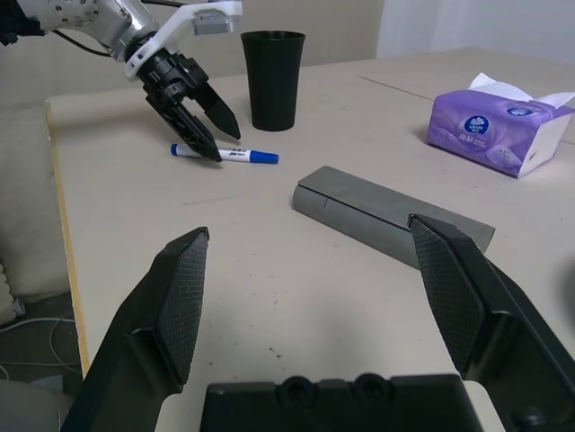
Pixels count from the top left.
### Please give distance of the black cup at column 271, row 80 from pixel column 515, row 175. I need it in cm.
Around 31.0 cm, point to point.

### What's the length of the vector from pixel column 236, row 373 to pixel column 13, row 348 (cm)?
I'd say 119.4 cm.

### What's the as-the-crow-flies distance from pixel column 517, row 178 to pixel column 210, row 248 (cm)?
Approximately 33.9 cm.

